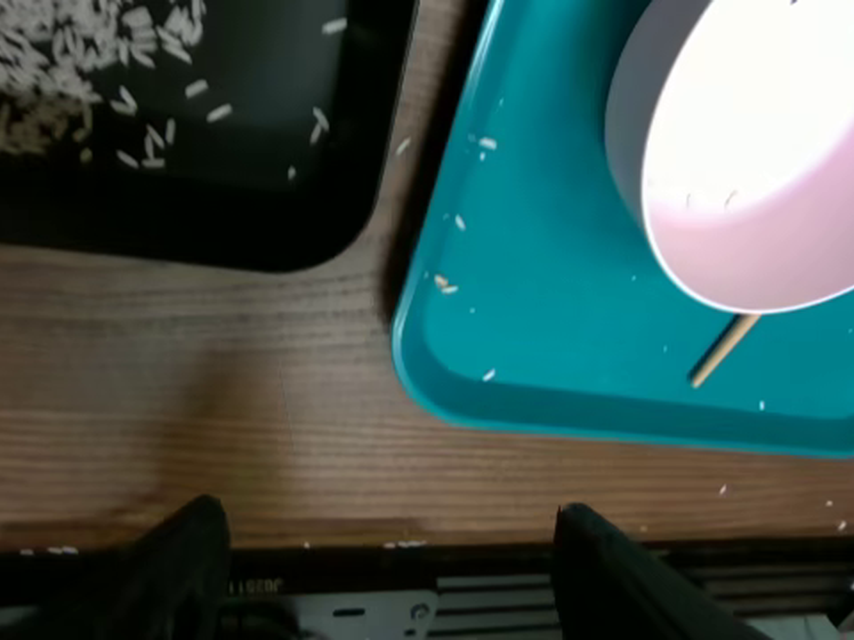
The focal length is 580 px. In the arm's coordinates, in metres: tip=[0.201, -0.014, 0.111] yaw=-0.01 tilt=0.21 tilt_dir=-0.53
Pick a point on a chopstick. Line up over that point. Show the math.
Chopstick: at (741, 326)
Spot straight below the gripper: (327, 235)
Offset right in the image ~ 0.175 m
Offset up in the image ~ -0.052 m
Image right, in the arm's axes = (cos(yaw), sin(yaw)) = (cos(-0.01), sin(-0.01)) = (1.000, -0.010)
Image up, in the arm's axes = (-sin(yaw), cos(yaw)) = (0.010, 1.000)
Move = offset right * image right + offset up * image up = 0.175 * (1.000, -0.010) + (-0.052) * (0.010, 1.000) = (0.174, -0.054) m
Target = tip + move = (0.201, -0.014) + (0.174, -0.054) = (0.375, -0.068) m
Distance to move = sqrt(0.174**2 + (-0.054)**2) = 0.182 m
Lined up before moving (within 0.02 m)? 0.182 >= 0.02, so no
